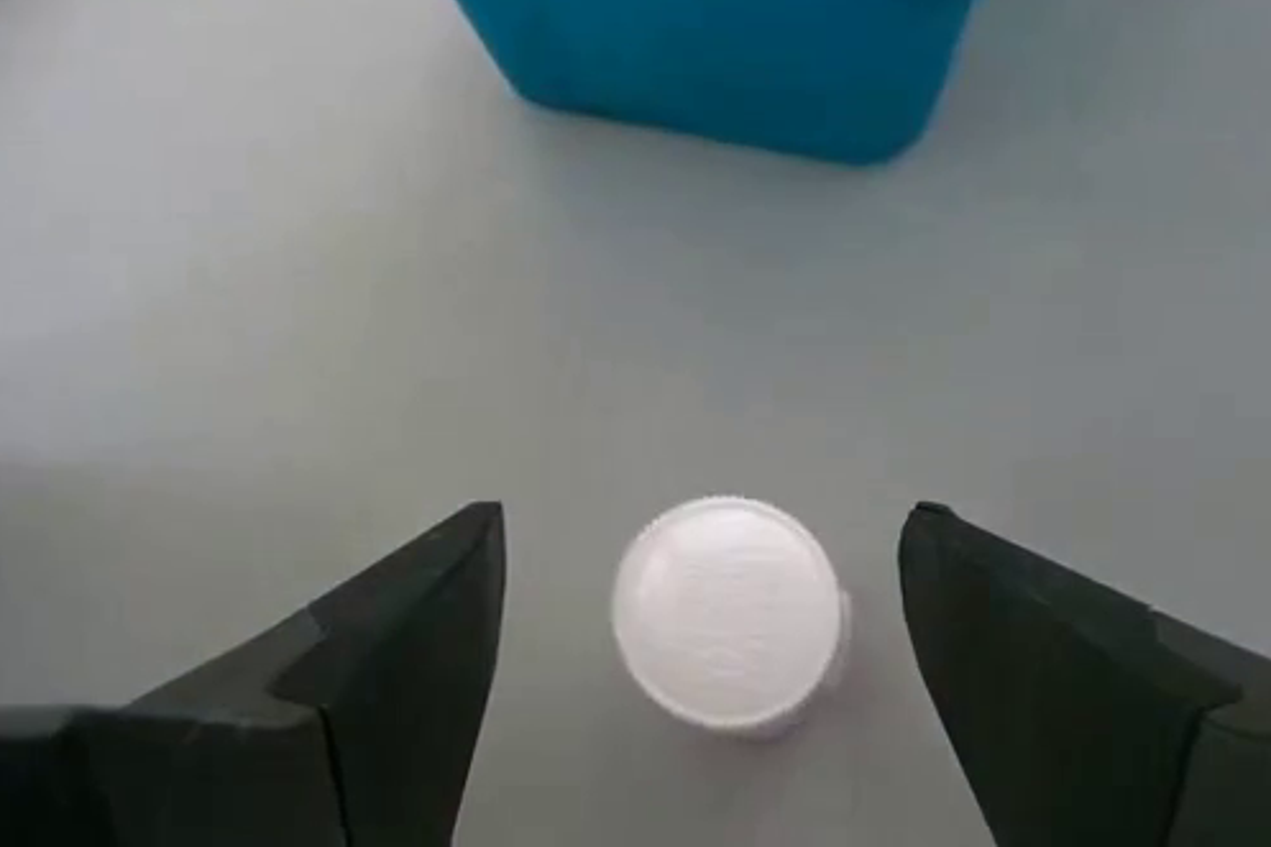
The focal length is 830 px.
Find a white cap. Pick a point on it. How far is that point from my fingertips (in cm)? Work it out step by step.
Where the fingertips would meet: pixel (705, 538), depth: about 11.0 cm
White cap: pixel (727, 605), depth: about 8.9 cm
Ahead = object depth - fingertip depth = 8.9 - 11.0 = -2.1 cm
Right of the fingertips: about 0.0 cm
Down from the fingertips: about 0.4 cm
Straight-line distance = sqrt(ahead^2 + right^2 + down^2) = sqrt((-2.1)^2 + 0.0^2 + 0.4^2) = 2.1 cm
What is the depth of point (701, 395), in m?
0.167
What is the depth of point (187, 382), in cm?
19.2
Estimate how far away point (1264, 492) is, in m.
0.141
